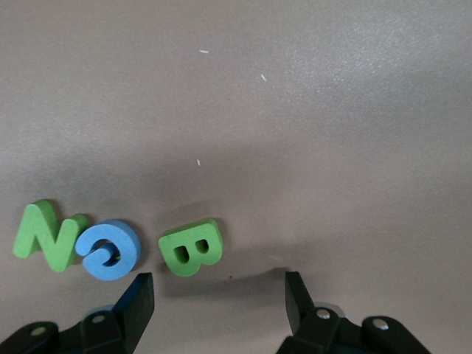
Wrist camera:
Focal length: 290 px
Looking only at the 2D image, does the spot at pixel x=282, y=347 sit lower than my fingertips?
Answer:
yes
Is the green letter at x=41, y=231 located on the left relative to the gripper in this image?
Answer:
yes
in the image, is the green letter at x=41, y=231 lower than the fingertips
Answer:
no
